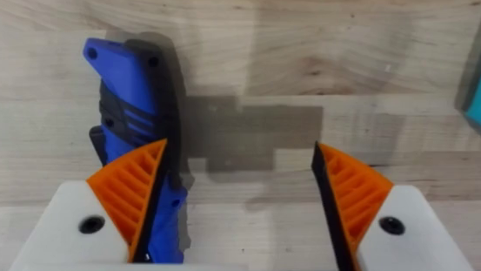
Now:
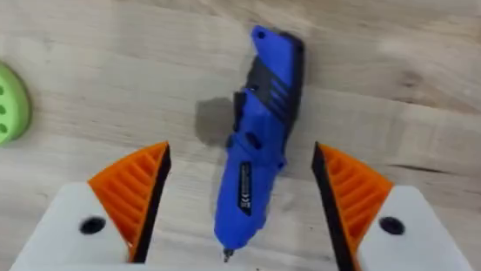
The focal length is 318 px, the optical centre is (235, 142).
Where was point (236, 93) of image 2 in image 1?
[90, 134]
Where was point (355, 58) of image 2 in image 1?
[239, 53]
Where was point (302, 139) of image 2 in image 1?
[203, 160]
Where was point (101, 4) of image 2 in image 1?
out of view
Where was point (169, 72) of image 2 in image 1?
[13, 112]
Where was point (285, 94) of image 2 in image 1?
[149, 123]
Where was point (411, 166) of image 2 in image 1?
hidden
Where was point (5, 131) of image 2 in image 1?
out of view
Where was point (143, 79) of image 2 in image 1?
out of view
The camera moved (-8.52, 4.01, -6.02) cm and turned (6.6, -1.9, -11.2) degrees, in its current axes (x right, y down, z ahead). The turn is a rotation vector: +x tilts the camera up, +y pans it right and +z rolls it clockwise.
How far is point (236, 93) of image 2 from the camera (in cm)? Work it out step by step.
Match in image 1: (90, 134)
Lens distortion: small
With the camera's turn undone = (90, 134) rotated by (-6.6, 1.9, 11.2) degrees = (103, 144)
Shift in x = 103 - 236 = -133 px
Pixels from centre = 103 - 235 = -132 px
Depth = (focal length * move right - pixels from centre * move ahead) / shift = (318 * (-8.52) - (-132) * (-6.02)) / (-133) = (-2709.36 - 794.64) / (-133) = -3504 / (-133) = 26.3 cm
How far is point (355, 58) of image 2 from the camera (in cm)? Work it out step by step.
Match in image 1: (239, 53)
Lens distortion: small
With the camera's turn undone = (239, 53) rotated by (-6.6, 1.9, 11.2) degrees = (263, 94)
Shift in x = 263 - 355 = -92 px
Pixels from centre = 263 - 235 = 28 px
Depth = (focal length * move right - pixels from centre * move ahead) / shift = (318 * (-8.52) - 28 * (-6.02)) / (-92) = (-2709.36 - (-168.56)) / (-92) = -2540.8 / (-92) = 27.6 cm
